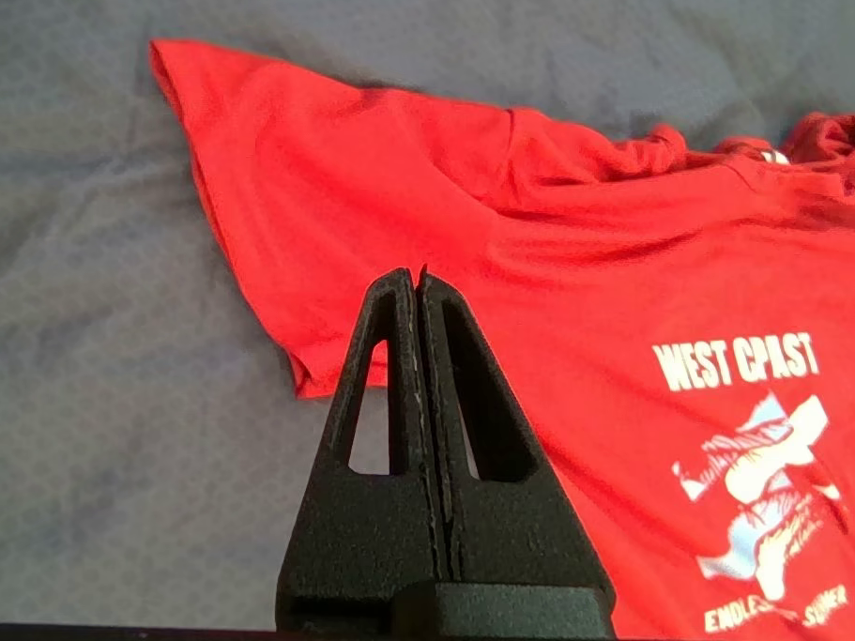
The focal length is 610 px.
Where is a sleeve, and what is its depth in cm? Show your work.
Location: (347, 173)
Edges: (276, 342), (333, 80)
Size in the image = √((333 − 276)² + (342 − 80)²) = 268 px
True size ≈ 11.6 cm
Distance = focal length × true size / size in the image = 610 × 11.6 / 268 = 26.4 cm
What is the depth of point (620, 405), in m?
0.316
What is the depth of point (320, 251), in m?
0.252
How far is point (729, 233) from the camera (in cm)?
35.4
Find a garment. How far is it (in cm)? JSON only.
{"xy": [710, 292], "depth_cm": 34.7}
